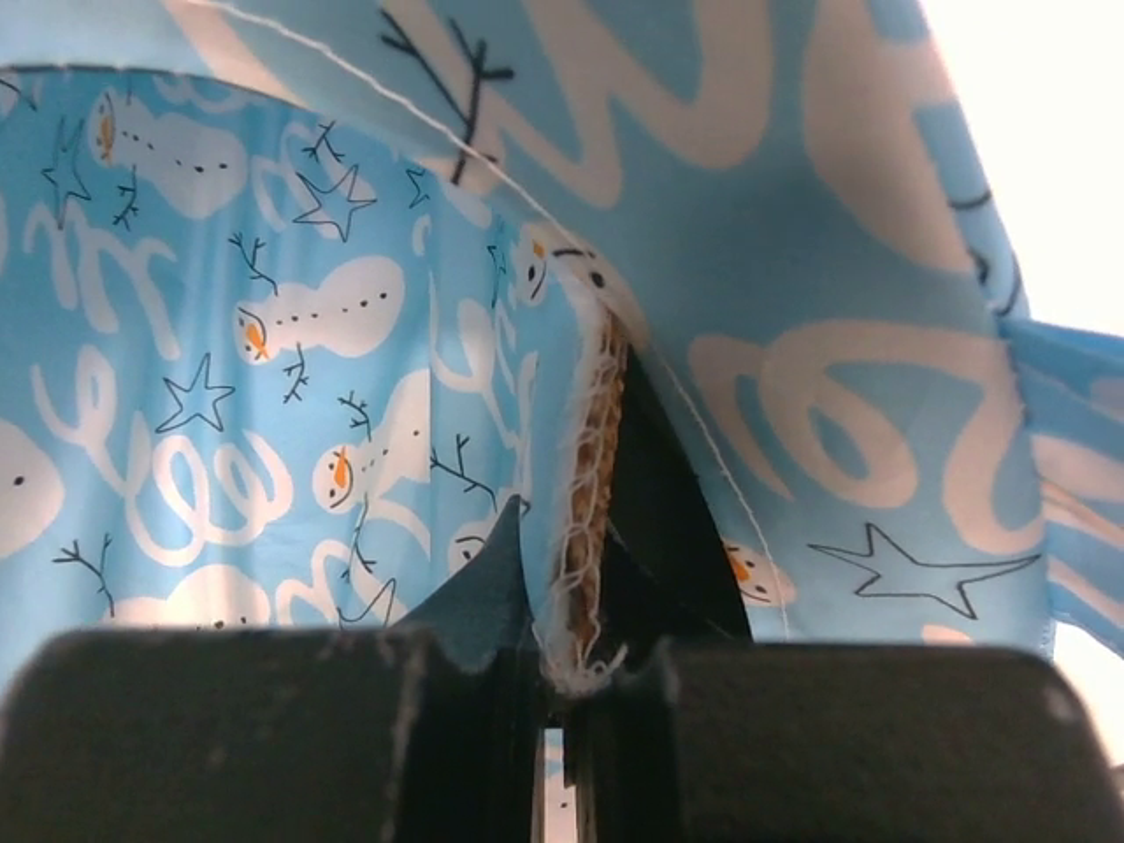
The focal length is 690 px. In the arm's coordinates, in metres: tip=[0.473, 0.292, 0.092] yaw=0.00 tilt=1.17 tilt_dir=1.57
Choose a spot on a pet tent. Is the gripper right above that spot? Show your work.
Pet tent: at (341, 259)
Where the gripper would land: (555, 510)
Offset right in the image ≈ -0.069 m
Offset up in the image ≈ 0.088 m
Image right, in the arm's axes = (cos(yaw), sin(yaw)) = (cos(0.00), sin(0.00)) = (1.000, 0.000)
Image up, in the arm's axes = (-sin(yaw), cos(yaw)) = (0.000, 1.000)
Move = offset right × image right + offset up × image up = -0.069 × (1.000, 0.000) + 0.088 × (0.000, 1.000) = (-0.069, 0.088) m
Goal = tip + move = (0.473, 0.292) + (-0.069, 0.088) = (0.404, 0.380) m
Distance to move = √((-0.069)² + 0.088²) = 0.112 m
Lined up (within 0.02 m)? 0.112 ≥ 0.02, so no
